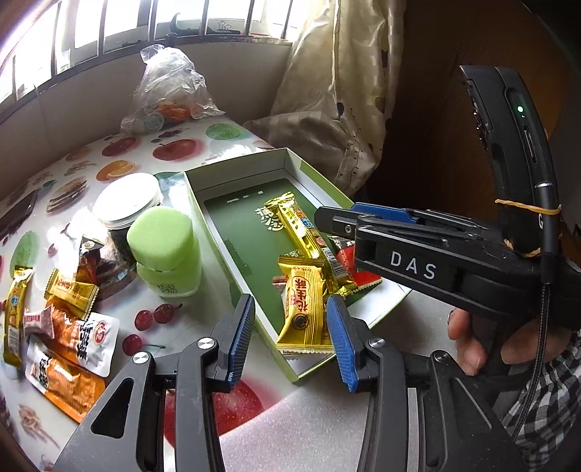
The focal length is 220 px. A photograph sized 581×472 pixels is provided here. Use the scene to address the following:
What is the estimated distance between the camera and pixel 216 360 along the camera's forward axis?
0.240 ft

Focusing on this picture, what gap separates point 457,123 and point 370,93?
1.184 feet

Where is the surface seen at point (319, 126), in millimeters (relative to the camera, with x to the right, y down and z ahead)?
(86, -335, 568)

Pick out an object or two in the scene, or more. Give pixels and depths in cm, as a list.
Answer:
- green box [326, 185]: 25.7 cm
- worktop [174, 145]: 34.3 cm

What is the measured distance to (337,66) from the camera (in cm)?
44.8

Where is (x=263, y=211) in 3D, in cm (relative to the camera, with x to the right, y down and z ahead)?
(-2.9, -3.7, 25.5)

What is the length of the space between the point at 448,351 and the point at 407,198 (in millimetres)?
788

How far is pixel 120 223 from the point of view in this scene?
0.488ft

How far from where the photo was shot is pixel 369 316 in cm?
18.6

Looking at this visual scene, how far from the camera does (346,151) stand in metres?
0.59

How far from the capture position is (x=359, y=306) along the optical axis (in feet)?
0.63

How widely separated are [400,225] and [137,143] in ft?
1.56

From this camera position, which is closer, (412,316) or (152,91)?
(412,316)

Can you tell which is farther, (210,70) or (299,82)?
(299,82)

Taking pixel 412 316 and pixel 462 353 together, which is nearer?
pixel 462 353

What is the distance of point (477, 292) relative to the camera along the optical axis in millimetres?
56

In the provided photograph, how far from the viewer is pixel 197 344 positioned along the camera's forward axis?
0.08 meters

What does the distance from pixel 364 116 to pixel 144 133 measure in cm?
56.1
